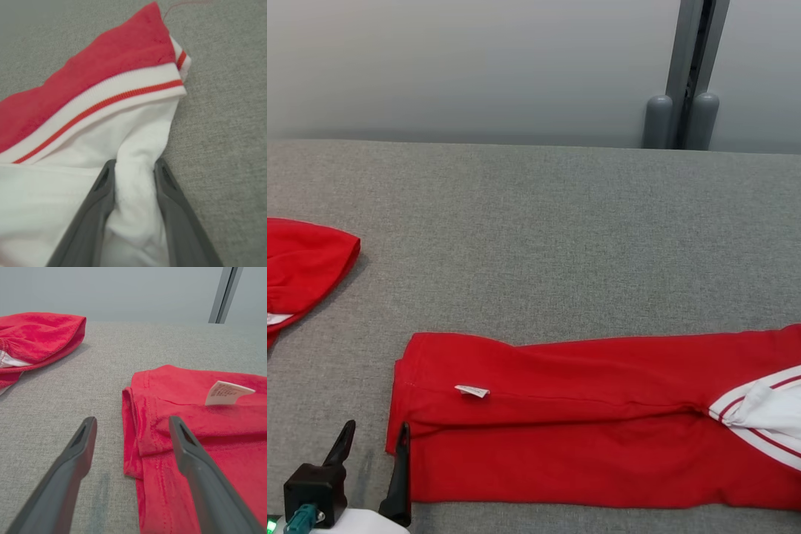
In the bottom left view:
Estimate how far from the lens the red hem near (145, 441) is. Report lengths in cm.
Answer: 14.0 centimeters.
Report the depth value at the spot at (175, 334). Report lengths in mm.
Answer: 320 millimeters.
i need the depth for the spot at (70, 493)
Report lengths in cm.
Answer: 6.7 centimeters.
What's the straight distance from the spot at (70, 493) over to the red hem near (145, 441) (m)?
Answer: 0.080 meters.
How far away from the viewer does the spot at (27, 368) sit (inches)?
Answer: 8.2 inches.
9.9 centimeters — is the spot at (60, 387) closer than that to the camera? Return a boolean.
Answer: False
